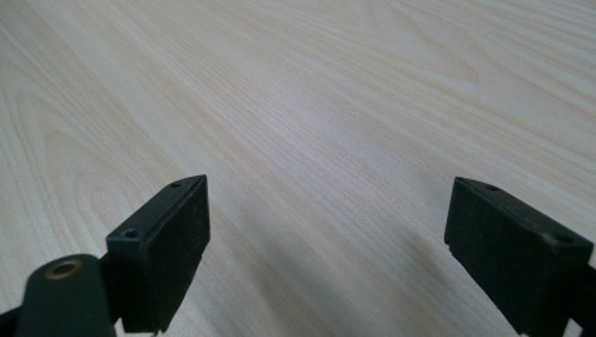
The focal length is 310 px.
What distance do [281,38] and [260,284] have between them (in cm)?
13.4

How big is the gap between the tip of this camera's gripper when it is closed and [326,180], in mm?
20

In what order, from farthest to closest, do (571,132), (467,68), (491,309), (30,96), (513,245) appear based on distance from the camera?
(30,96) > (467,68) > (571,132) > (491,309) > (513,245)

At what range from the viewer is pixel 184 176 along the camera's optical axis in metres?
0.140

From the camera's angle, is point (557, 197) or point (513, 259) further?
point (557, 197)

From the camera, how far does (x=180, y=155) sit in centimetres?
14.6

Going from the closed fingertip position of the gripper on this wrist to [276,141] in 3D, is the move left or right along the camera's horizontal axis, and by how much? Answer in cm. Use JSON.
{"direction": "left", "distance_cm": 1.9}

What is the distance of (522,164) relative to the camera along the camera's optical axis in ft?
0.412

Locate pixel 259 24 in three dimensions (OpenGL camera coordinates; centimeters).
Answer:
(-2.3, 8.7, -18.4)

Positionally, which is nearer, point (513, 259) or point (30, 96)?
point (513, 259)

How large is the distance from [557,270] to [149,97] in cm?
17.9

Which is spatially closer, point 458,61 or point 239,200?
point 239,200

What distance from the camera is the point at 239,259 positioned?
0.120m

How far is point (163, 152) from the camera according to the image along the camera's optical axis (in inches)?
5.81

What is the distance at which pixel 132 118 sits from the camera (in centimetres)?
16.0

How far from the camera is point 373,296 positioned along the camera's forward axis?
0.108 metres

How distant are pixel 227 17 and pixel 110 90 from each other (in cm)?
8.2

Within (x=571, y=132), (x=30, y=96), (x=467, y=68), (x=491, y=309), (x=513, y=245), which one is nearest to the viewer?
(x=513, y=245)

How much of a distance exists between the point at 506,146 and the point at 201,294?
0.139m

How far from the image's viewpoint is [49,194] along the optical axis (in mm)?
143

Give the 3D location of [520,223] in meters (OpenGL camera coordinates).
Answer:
(0.050, -0.012, -0.068)

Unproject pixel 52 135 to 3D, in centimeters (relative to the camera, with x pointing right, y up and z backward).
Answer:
(-12.9, 1.7, -16.0)

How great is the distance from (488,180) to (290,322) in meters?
0.096

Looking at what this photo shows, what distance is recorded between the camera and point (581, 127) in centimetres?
13.1

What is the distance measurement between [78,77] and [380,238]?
191mm

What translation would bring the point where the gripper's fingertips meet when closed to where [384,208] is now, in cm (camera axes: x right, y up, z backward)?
(2.6, -1.0, -1.1)

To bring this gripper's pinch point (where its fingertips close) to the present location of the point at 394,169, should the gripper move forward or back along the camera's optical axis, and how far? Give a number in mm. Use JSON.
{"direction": "forward", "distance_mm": 18}
